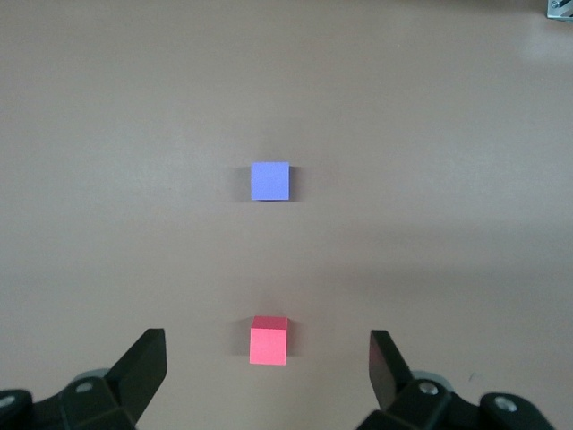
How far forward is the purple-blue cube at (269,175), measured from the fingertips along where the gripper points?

About 40.5 centimetres.

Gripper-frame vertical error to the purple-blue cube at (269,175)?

9.7 centimetres up.

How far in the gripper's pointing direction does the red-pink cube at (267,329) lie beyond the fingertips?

About 40.3 centimetres.

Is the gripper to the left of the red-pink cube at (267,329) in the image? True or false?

False.

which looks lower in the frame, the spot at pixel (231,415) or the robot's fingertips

The spot at pixel (231,415).

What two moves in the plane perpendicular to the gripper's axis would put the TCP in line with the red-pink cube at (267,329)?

2.7 centimetres left, then 15.8 centimetres down.

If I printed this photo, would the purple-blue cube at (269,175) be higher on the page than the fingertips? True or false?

True.

